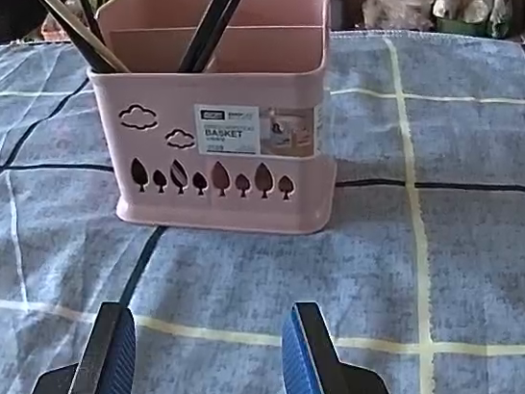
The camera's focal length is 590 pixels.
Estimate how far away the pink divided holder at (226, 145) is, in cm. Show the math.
Physical size ≈ 14.0 cm
Opposite edges: (100, 113), (322, 105)
Size in the image = √((322 − 100)² + (113 − 105)²) = 222 px
Distance from the camera = focal length × physical size ÷ size in the image = 590 × 14.0 ÷ 222 = 37.2 cm
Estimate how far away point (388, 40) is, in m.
0.636
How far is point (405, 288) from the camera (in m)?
0.315
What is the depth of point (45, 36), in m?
1.498
